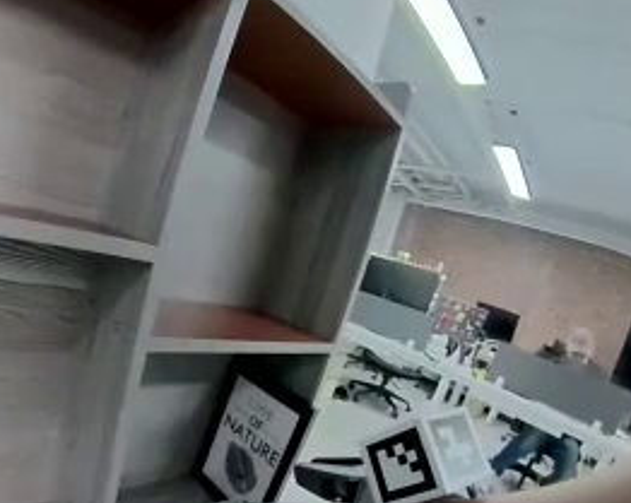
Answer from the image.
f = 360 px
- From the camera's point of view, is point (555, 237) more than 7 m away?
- No
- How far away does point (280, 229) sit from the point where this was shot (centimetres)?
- Roughly 50.8 cm
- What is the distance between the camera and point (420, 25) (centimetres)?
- Roughly 245.9 cm
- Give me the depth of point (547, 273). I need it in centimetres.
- Roughly 419.7 cm
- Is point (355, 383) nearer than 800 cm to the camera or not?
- Yes
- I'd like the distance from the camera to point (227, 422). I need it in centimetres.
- Roughly 46.5 cm
